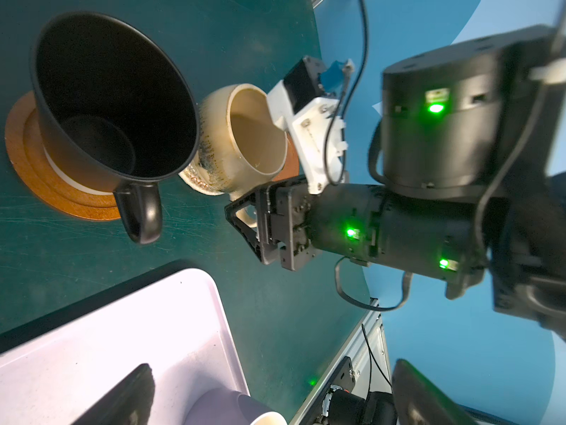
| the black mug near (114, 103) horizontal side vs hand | left |
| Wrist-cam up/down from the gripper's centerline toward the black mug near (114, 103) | up |
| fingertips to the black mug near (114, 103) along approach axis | 0.16 metres |
